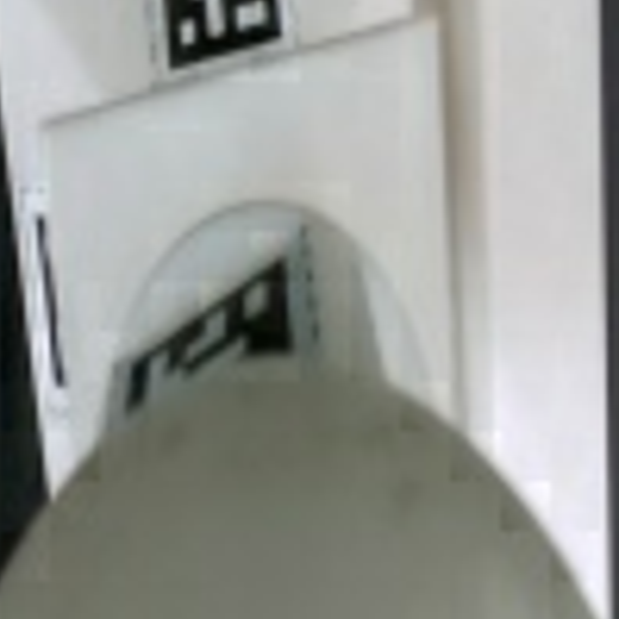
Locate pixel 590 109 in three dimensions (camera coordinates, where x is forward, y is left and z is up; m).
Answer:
(0.175, -0.048, 0.019)

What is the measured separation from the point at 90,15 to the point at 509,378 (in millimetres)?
84

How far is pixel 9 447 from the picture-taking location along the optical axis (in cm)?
20.1

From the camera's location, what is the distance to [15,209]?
187 mm

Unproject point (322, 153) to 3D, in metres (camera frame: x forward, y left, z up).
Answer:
(0.138, -0.002, 0.012)

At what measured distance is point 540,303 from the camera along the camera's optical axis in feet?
0.59

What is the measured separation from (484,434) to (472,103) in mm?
35

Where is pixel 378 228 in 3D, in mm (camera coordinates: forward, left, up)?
(141, -10, 6)

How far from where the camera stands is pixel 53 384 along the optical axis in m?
0.19

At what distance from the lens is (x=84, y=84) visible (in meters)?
0.17

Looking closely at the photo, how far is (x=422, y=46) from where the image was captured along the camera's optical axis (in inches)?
5.43

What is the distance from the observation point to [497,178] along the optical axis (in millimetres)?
175

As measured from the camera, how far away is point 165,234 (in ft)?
0.45

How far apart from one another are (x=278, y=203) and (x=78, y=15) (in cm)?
5.8

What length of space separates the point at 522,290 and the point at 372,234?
4.8 cm

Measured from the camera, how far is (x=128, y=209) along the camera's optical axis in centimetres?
13.6
